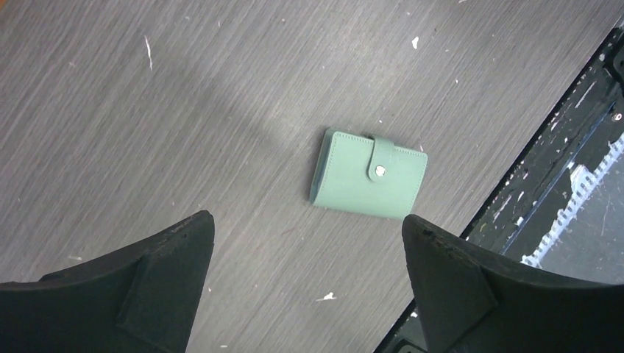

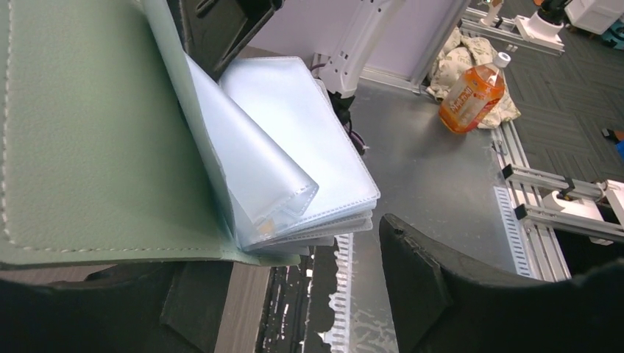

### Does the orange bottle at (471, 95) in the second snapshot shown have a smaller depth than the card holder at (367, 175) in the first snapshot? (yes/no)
No.

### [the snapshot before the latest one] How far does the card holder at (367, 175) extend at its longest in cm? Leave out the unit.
10.8

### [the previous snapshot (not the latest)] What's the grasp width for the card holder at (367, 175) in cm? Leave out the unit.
7.6

